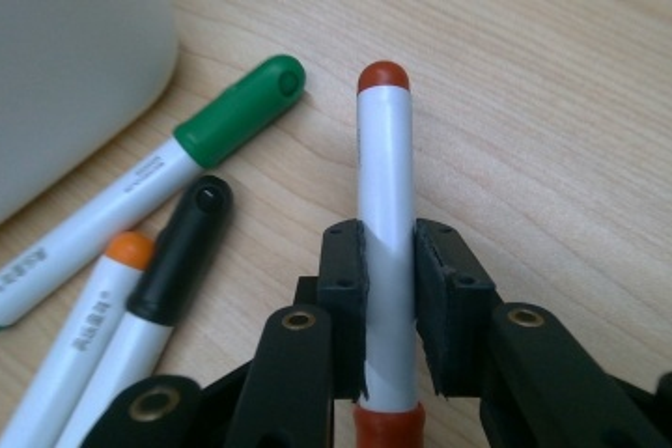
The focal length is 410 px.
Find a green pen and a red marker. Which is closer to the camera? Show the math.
Green pen: pixel (258, 98), depth ≈ 12.9 cm
Red marker: pixel (389, 413), depth ≈ 8.6 cm
Comparison: 8.6 < 12.9
Closer: red marker
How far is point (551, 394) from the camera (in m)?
0.05
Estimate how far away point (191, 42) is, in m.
0.15
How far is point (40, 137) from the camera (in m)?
0.12
